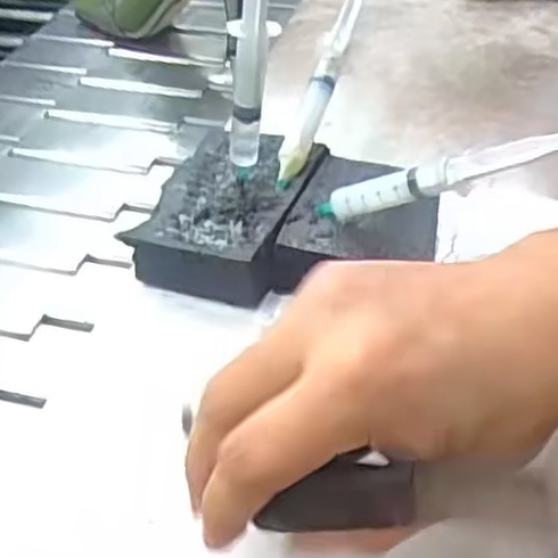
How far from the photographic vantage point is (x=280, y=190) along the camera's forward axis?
472 mm

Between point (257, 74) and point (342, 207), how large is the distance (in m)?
0.085

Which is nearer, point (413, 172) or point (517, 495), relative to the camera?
point (517, 495)

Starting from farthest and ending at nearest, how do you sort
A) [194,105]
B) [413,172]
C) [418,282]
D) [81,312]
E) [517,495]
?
[194,105]
[81,312]
[413,172]
[418,282]
[517,495]

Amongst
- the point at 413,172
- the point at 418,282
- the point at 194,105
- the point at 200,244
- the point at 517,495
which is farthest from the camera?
the point at 194,105

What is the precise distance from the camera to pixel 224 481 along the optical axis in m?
0.241

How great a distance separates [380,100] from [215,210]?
0.211 m

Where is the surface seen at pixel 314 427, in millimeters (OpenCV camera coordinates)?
(11, 44, 233)

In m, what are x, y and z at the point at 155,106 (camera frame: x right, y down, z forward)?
(-0.118, -0.164, 0.764)

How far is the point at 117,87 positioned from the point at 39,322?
13.27 inches

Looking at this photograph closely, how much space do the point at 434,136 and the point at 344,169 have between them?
0.371 feet

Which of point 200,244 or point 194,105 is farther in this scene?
point 194,105

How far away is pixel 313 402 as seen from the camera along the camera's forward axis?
0.231m

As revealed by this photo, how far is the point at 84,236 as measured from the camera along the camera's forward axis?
1.938ft

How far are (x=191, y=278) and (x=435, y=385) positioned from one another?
0.235 m

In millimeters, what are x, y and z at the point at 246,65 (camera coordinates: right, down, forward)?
(-17, -113, 424)

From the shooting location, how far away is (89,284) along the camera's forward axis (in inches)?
21.68

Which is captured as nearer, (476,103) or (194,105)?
(476,103)

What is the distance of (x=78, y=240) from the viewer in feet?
1.924

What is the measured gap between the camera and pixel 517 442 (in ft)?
0.806

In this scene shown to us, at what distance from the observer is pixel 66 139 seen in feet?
2.320

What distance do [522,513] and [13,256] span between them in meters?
0.451

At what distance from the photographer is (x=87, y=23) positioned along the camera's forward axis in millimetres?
864
